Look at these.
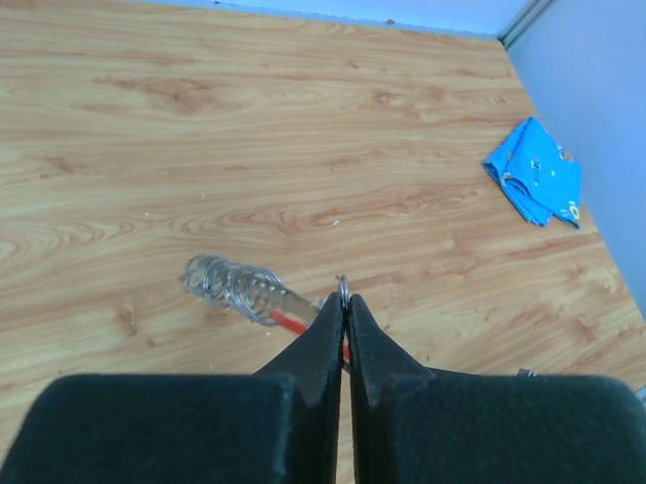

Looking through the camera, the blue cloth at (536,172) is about 73cm away.
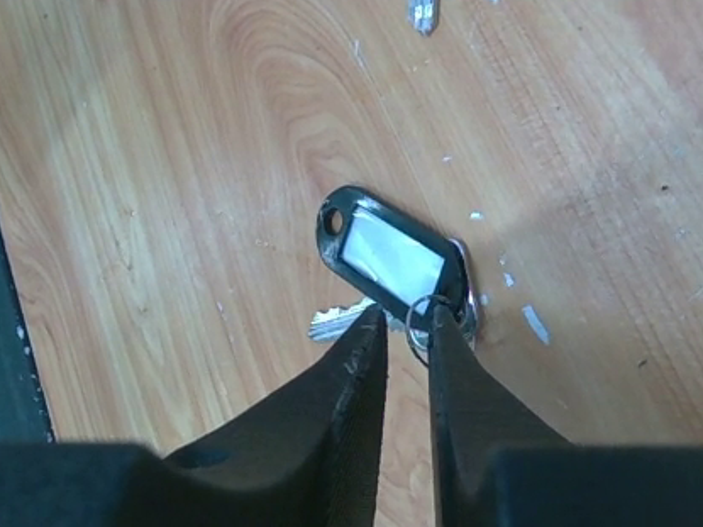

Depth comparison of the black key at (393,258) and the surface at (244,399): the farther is the surface at (244,399).
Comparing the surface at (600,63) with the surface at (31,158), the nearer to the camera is the surface at (600,63).
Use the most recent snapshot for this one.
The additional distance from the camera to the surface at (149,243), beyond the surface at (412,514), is 7cm.
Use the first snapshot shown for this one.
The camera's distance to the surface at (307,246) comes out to 53cm.
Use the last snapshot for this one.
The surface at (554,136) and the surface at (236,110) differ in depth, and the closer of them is the surface at (554,136).
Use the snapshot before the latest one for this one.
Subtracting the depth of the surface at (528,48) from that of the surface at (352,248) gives -34cm.
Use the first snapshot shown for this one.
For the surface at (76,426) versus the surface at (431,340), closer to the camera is the surface at (76,426).
